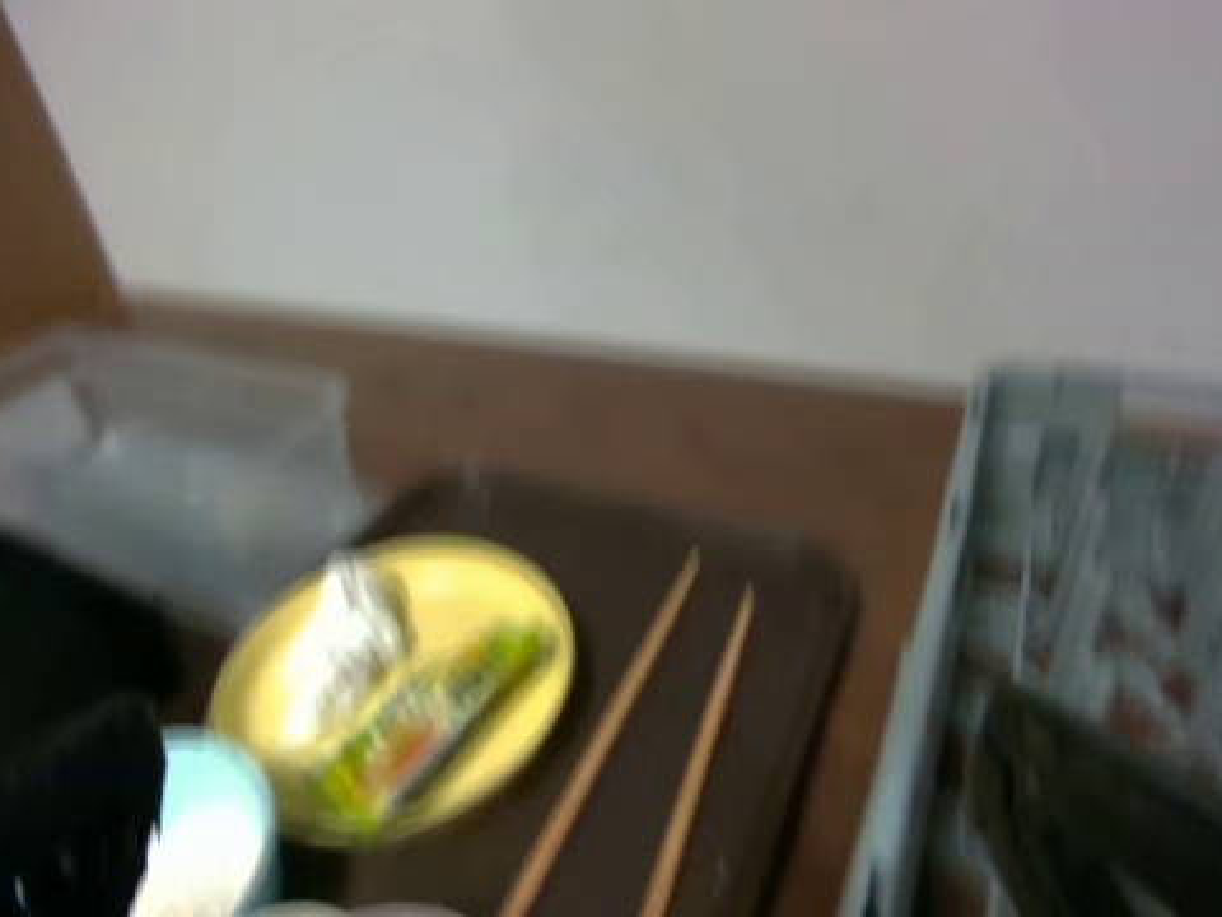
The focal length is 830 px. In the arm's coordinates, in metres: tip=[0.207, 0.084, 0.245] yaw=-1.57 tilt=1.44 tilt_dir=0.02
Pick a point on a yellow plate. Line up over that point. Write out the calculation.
Yellow plate: at (472, 587)
Spot straight below the gripper: below the image
Offset right in the image ≈ -0.086 m
Offset up in the image ≈ 0.309 m
Image right, in the arm's axes = (cos(yaw), sin(yaw)) = (cos(-1.57), sin(-1.57)) = (0.001, -1.000)
Image up, in the arm's axes = (-sin(yaw), cos(yaw)) = (1.000, 0.001)
Move = offset right · image right + offset up · image up = -0.086 · (0.001, -1.000) + 0.309 · (1.000, 0.001) = (0.309, 0.086) m
Goal = tip + move = (0.207, 0.084) + (0.309, 0.086) = (0.516, 0.170) m
Distance to move = √(0.309² + 0.086²) = 0.321 m
Lined up before moving (within 0.02 m)? 0.321 ≥ 0.02, so no
